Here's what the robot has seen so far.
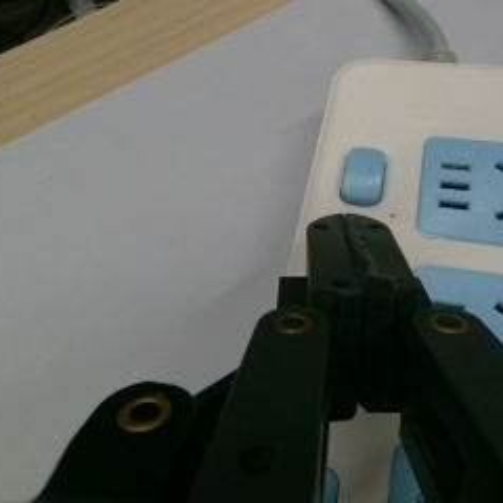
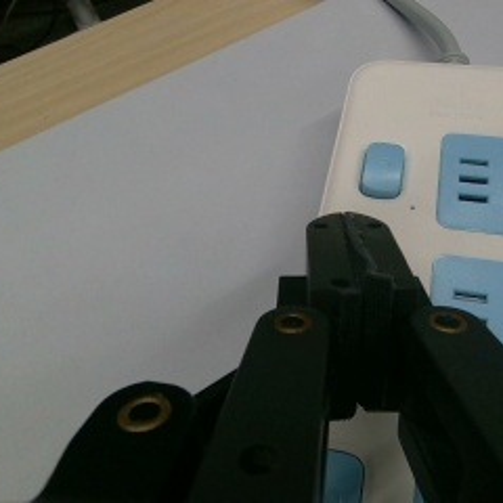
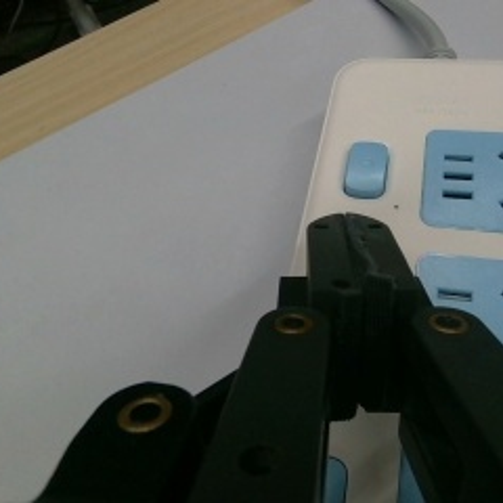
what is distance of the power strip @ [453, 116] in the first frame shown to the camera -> 13.8 cm
